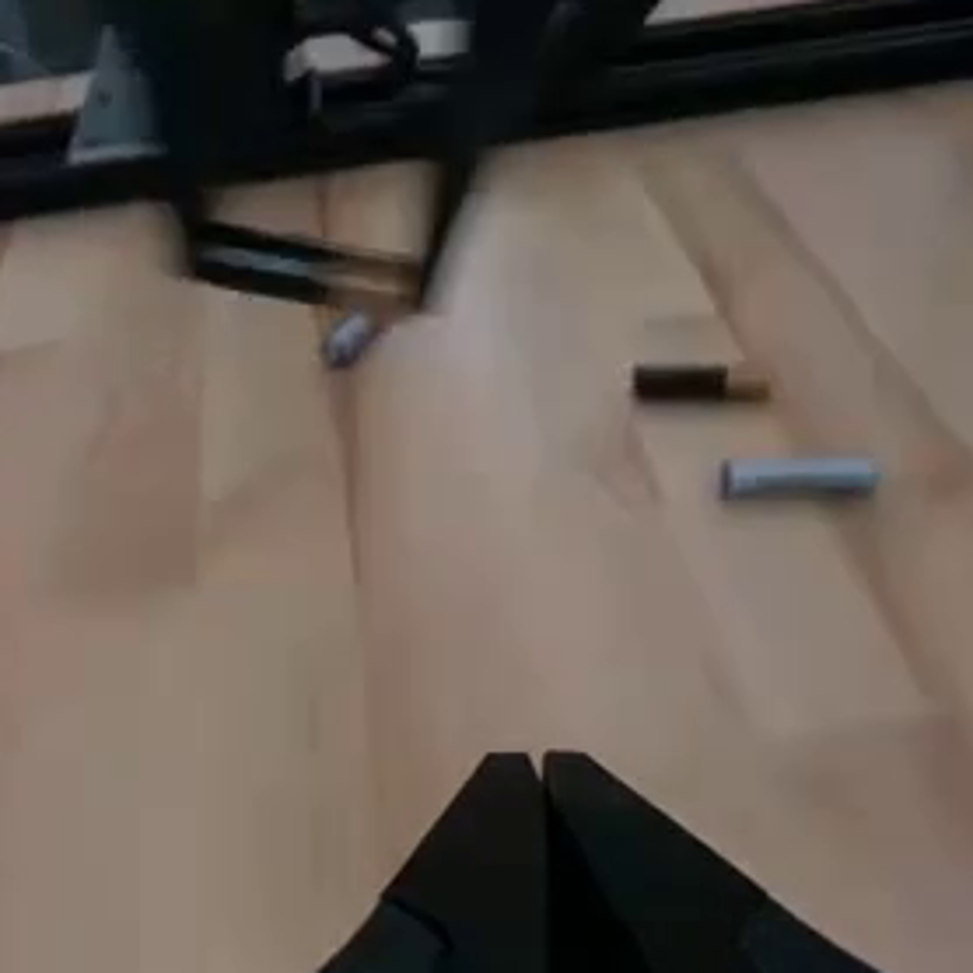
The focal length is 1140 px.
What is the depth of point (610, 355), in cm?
38.8
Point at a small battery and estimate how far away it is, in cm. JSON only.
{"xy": [757, 477], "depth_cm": 33.1}
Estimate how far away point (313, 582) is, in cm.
32.2
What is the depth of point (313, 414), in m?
0.380
